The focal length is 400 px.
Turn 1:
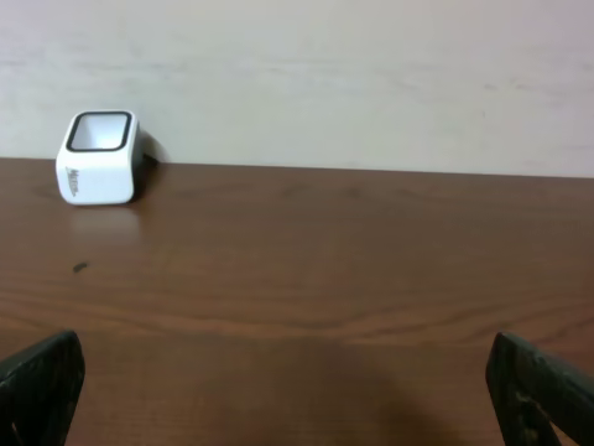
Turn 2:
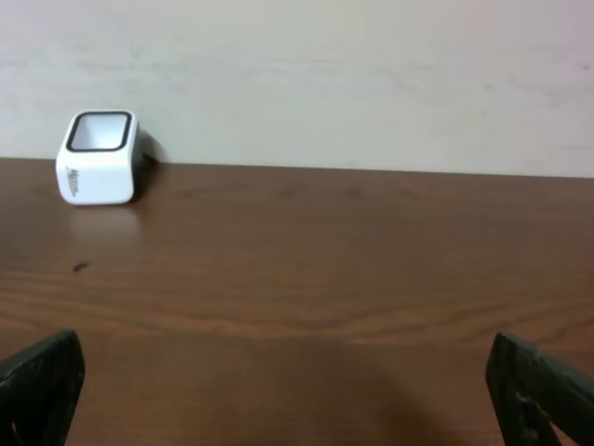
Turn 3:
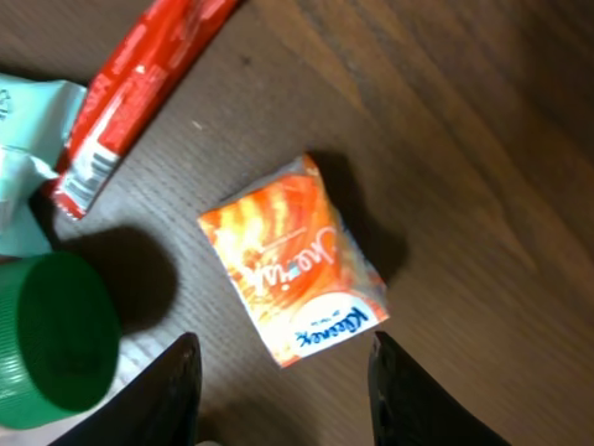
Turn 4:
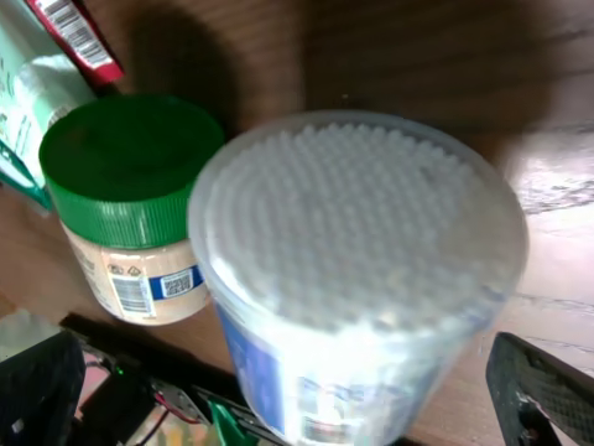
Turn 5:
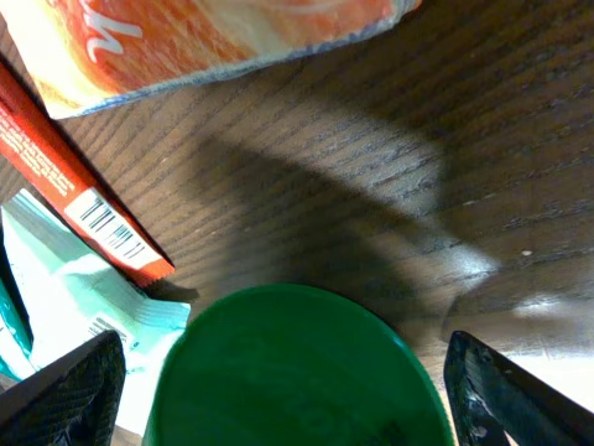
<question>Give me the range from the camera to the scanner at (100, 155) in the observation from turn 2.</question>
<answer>~0.46 meters.</answer>
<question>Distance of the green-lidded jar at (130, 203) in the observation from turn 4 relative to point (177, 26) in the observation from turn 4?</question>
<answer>~0.07 meters.</answer>
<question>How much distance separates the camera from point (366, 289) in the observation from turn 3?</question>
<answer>~0.16 meters.</answer>
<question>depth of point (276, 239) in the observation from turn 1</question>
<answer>~0.44 meters.</answer>
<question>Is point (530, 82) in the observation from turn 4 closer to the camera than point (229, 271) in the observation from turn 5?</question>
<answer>Yes.</answer>
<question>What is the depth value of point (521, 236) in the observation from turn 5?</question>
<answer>~0.08 meters.</answer>
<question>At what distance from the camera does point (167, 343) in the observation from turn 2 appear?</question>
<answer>~0.31 meters.</answer>
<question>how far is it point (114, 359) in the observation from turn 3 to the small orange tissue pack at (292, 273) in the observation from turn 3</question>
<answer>~0.09 meters.</answer>
